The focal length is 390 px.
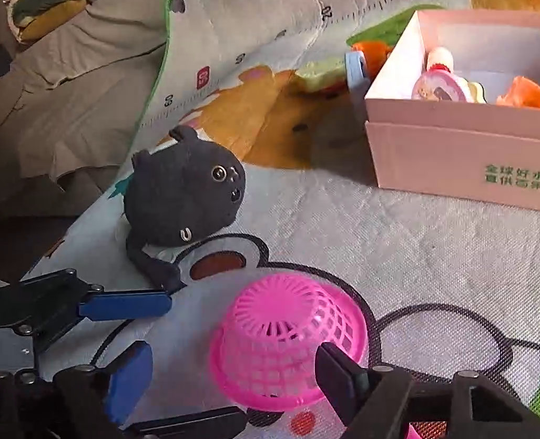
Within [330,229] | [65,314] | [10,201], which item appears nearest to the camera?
[65,314]

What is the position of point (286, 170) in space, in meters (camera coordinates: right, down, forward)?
(0.014, -0.040, 0.318)

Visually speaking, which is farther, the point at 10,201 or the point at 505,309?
the point at 10,201

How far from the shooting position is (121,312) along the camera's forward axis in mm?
224

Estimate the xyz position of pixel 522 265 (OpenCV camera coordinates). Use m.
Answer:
(0.140, 0.022, 0.183)

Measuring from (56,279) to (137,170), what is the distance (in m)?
0.10

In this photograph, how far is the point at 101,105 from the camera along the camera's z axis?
3.424 ft

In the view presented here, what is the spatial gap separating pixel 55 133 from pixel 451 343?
1250 mm

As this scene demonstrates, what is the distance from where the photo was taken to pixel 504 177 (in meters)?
0.20

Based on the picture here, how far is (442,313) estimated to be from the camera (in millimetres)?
183

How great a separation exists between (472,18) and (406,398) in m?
0.36

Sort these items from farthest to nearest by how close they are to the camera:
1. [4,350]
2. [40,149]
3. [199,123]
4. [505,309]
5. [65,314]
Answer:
1. [40,149]
2. [199,123]
3. [65,314]
4. [505,309]
5. [4,350]

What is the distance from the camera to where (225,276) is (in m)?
0.26

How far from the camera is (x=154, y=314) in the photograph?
23.9 cm

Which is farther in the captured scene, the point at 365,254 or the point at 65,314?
the point at 365,254

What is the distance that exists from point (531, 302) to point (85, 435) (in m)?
0.20

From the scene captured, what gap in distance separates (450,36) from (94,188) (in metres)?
1.15

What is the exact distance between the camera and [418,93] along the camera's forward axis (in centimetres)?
26.5

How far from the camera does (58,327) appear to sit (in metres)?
0.19

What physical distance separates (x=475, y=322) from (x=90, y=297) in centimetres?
21.4

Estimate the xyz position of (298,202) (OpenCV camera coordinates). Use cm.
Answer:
(2.1, -1.3, 28.4)

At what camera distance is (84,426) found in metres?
0.06

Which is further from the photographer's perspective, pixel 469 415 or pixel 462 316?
pixel 462 316
